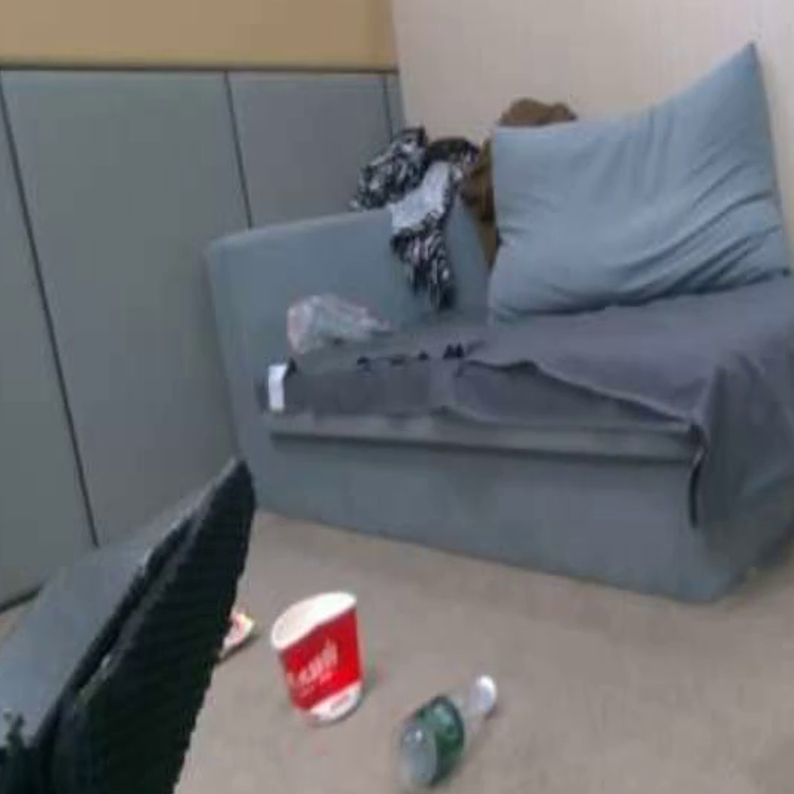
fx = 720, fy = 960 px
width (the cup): 100 mm.
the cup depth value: 901 mm.
